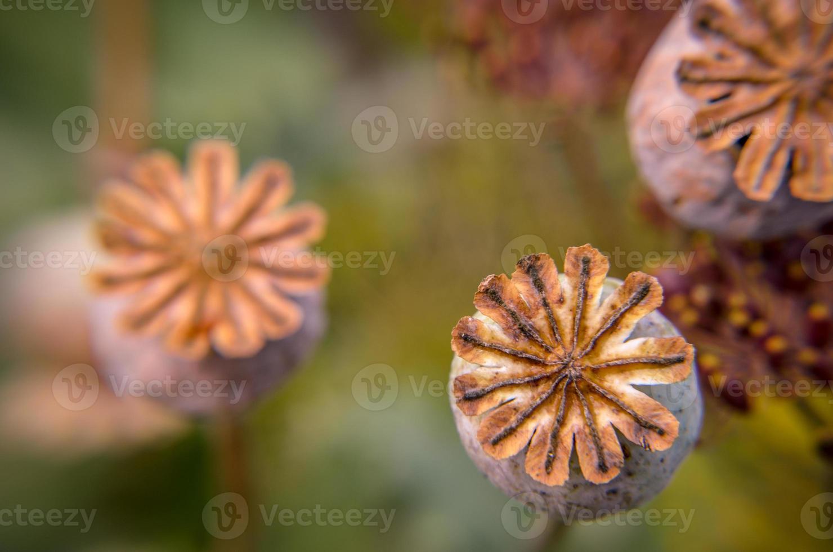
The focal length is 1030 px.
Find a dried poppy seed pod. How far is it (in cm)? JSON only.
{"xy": [206, 279], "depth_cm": 14.8}
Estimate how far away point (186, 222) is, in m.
0.151
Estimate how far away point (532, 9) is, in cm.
18.8
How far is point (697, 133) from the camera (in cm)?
12.6
